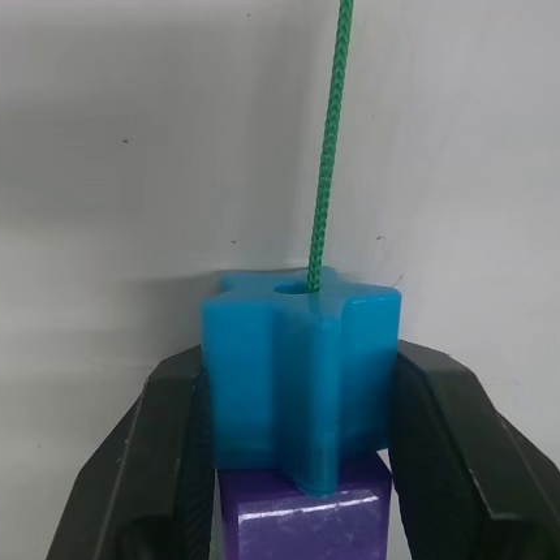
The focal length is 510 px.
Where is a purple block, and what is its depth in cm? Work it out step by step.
Pixel: (305, 541)
Edges: (223, 539), (387, 537)
Span in pixels = √((387 - 223)² + (539 - 537)²) = 164 px
True span ≈ 2.7 cm
Depth = focal length × true span / span in pixels = 510 × 2.7 / 164 = 8.4 cm
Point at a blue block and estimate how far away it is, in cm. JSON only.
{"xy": [298, 377], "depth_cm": 7.8}
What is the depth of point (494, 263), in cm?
10.9
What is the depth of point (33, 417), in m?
0.11
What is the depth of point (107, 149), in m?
0.10
